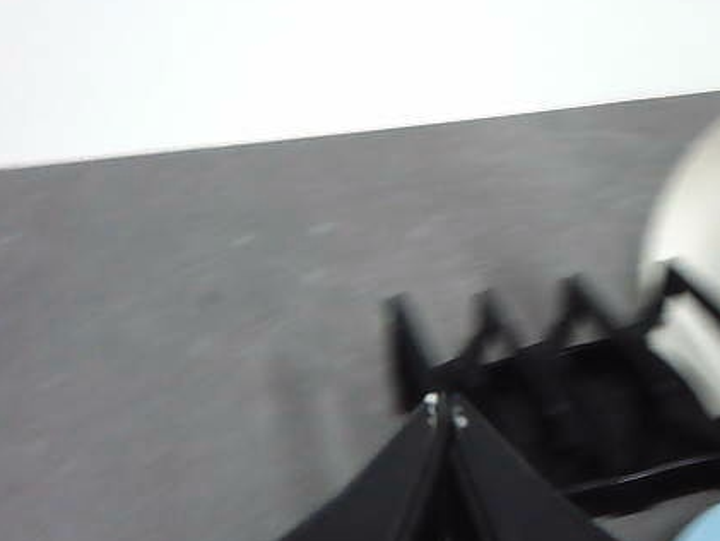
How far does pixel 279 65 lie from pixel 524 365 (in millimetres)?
516

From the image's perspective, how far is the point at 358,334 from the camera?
1.761 ft

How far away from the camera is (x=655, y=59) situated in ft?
2.915

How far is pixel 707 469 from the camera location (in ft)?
1.296

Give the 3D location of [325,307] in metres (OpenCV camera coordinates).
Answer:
(-0.024, 0.027, 0.567)

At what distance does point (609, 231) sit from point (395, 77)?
0.320 meters

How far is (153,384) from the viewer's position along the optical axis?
507 mm

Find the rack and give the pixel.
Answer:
(570, 401)

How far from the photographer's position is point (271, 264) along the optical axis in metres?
0.622

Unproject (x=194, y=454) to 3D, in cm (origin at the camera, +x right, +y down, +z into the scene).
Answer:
(-9.2, 10.3, 45.1)

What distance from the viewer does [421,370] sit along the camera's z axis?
15.48 inches

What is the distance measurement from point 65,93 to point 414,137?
1.124ft

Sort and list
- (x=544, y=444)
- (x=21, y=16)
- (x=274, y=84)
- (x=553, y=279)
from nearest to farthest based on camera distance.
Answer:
(x=544, y=444), (x=553, y=279), (x=21, y=16), (x=274, y=84)

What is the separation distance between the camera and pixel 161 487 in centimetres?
43.3

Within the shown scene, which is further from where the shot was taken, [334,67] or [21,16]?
[334,67]

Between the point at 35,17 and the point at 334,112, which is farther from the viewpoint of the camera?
the point at 334,112

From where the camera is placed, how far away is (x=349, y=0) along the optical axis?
2.599 ft

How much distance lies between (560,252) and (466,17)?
13.08 inches
